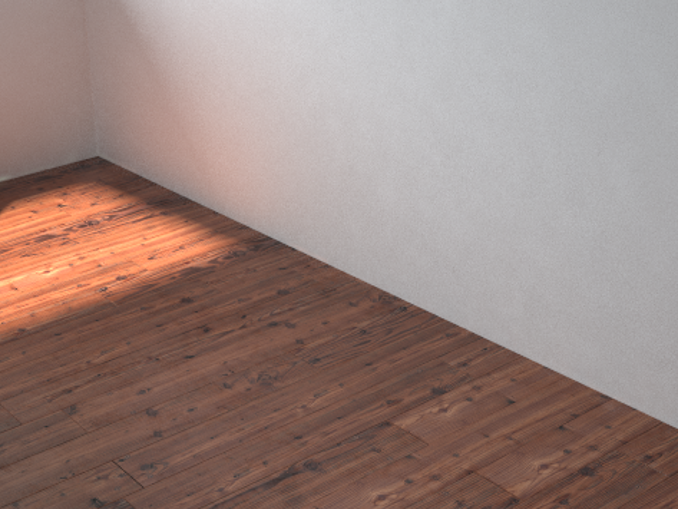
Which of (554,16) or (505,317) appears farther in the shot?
(505,317)

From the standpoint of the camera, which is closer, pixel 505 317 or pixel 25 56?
pixel 505 317

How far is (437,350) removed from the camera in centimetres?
316

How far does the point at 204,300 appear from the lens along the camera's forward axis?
3.48 metres

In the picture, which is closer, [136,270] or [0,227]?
[136,270]

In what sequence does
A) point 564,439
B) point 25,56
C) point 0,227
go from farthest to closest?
point 25,56, point 0,227, point 564,439

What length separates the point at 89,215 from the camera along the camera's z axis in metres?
4.11

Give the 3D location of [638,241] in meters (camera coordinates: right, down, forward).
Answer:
(0.63, -0.03, 2.71)

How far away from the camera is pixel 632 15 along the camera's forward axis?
2.53m

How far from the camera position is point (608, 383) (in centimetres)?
292

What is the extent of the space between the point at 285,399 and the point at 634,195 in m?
0.91

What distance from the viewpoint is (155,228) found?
3978 millimetres

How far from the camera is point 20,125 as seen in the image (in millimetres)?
4443

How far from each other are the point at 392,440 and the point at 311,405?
0.24m

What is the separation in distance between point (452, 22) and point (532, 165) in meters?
0.39

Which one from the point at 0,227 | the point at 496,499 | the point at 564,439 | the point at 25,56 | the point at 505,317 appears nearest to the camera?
the point at 496,499

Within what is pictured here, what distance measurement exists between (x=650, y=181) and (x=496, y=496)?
700mm

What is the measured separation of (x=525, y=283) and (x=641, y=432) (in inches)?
17.1

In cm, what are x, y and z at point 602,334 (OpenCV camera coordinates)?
(58, 17, 288)

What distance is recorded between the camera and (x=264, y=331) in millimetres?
3288

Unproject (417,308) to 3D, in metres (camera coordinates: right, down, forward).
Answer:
(0.20, 0.13, 3.37)

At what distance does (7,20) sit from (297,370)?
193 cm

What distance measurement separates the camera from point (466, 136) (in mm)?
3039
